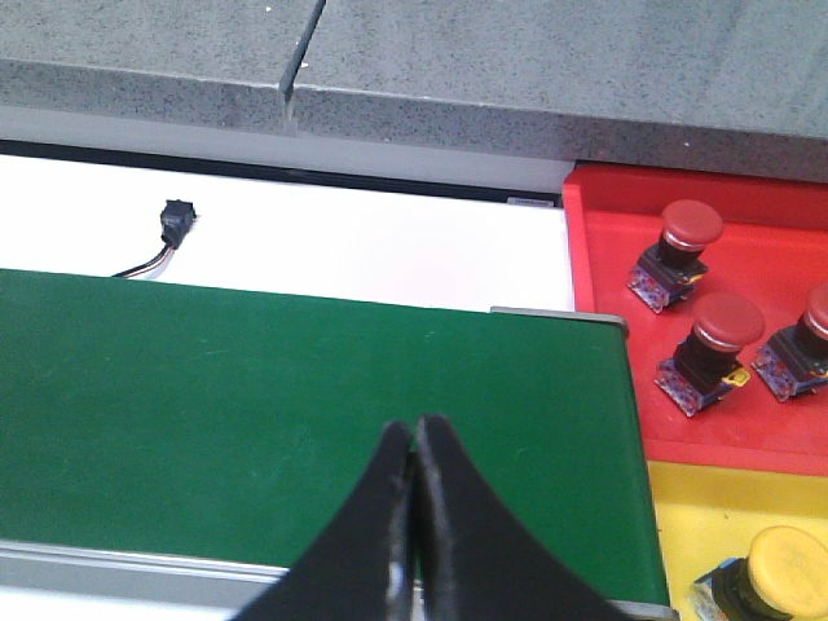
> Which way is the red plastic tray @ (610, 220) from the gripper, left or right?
Right
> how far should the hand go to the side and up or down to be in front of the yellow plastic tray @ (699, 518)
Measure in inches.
Right: 6.2 inches; down: 6.8 inches
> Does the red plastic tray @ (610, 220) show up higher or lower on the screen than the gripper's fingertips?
Higher
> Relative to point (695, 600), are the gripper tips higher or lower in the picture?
Higher
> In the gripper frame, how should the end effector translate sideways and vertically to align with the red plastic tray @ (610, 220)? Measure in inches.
Right: 6.1 inches; down: 2.1 inches
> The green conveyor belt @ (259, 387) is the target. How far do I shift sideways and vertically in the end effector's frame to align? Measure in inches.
Left: 3.2 inches; down: 3.4 inches
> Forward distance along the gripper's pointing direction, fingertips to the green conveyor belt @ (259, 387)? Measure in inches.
~7.4 inches
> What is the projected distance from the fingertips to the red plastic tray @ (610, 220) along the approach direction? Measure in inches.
~16.0 inches
